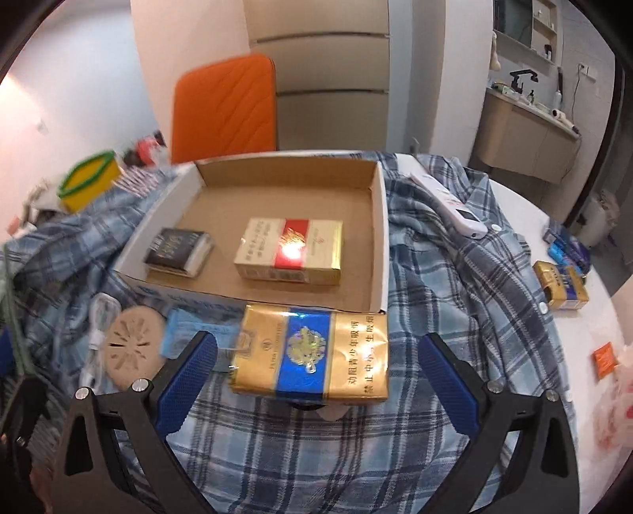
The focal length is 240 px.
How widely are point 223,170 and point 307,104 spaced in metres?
0.745

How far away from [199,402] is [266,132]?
510 millimetres

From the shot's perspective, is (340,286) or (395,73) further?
(395,73)

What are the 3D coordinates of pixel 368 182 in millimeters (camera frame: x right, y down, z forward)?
(63, -96, 271)

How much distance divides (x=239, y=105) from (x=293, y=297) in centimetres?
49.5

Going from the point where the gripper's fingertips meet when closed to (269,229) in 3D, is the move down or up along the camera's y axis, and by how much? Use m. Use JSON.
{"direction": "up", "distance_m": 0.067}

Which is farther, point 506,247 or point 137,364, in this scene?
point 506,247

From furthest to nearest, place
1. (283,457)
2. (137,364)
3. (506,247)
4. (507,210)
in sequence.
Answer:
1. (507,210)
2. (506,247)
3. (137,364)
4. (283,457)

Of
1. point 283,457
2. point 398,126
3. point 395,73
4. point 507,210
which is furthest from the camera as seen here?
point 398,126

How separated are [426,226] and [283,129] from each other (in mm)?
901

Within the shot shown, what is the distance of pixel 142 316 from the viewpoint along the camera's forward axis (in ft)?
0.562

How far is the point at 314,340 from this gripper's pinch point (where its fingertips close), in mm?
6

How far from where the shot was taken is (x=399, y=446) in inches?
4.76

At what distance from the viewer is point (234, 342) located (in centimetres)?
14.7

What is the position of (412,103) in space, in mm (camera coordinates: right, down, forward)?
(566, -941, 1115)

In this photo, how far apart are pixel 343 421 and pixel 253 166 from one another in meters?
0.284

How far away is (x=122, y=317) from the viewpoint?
171mm

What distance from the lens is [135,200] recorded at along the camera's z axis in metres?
0.300

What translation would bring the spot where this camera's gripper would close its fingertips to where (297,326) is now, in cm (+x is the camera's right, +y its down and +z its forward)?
(-1.1, -0.1, 0.6)

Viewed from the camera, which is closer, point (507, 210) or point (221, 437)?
point (221, 437)

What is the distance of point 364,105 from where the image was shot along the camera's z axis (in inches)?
31.85

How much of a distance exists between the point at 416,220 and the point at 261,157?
0.192 meters

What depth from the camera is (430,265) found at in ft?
0.682

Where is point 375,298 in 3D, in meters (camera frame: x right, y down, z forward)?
(0.043, 0.024, 0.168)

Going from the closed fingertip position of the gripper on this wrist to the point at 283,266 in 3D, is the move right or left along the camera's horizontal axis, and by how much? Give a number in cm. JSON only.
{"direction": "left", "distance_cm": 2.6}

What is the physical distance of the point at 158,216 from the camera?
232mm

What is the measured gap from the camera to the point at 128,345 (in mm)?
157
